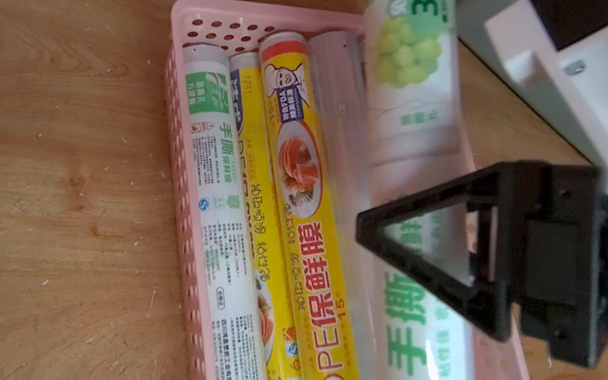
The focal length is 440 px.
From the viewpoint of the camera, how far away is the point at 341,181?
341 mm

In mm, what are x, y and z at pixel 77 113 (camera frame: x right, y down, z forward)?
(-178, -56, 320)

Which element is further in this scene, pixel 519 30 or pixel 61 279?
pixel 61 279

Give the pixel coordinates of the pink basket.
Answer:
(189, 251)

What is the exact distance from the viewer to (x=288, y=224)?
1.060 ft

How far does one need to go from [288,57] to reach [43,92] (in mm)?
190

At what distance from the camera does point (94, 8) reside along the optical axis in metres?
0.34

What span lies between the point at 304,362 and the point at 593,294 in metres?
0.19

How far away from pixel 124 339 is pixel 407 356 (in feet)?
0.65

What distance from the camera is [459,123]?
9.46 inches

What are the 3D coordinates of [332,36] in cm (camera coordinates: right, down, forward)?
(2.2, -11.9, 35.6)

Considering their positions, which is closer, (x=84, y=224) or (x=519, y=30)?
(x=519, y=30)

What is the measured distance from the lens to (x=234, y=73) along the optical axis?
0.36m

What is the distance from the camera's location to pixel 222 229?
0.31 meters

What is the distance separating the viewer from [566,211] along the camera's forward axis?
18.6 centimetres

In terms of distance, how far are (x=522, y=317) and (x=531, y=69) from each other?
107mm

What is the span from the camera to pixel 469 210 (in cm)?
21.3

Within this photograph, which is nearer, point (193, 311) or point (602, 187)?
point (602, 187)
